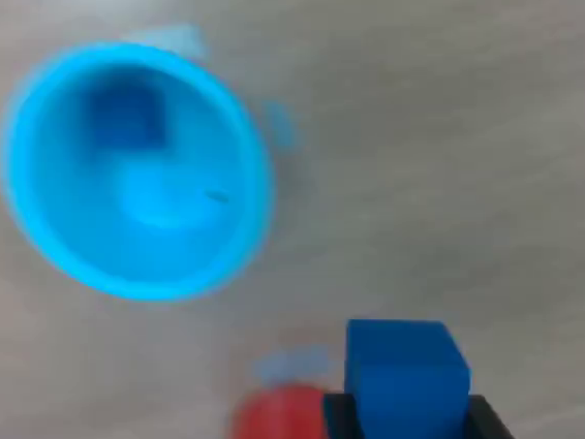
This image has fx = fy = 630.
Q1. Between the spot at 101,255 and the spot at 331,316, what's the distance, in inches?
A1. Close to 5.1 in.

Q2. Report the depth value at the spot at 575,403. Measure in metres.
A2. 0.361 m from the camera.

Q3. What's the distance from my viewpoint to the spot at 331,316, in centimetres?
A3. Around 34.3 cm.

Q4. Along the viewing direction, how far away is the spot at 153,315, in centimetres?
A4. 34.2 cm, roughly.

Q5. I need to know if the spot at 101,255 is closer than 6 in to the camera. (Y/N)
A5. N.

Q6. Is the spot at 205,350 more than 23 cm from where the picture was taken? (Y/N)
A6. Y.

